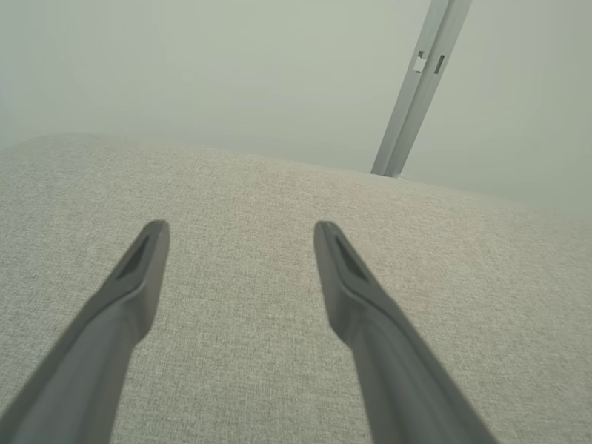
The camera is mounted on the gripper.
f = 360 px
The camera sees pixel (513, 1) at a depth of 627 millimetres.
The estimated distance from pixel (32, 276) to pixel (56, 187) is 118 millimetres.
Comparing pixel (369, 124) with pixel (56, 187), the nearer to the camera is pixel (56, 187).
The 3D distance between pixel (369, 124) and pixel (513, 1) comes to 288 millimetres.
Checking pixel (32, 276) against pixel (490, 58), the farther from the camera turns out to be pixel (490, 58).
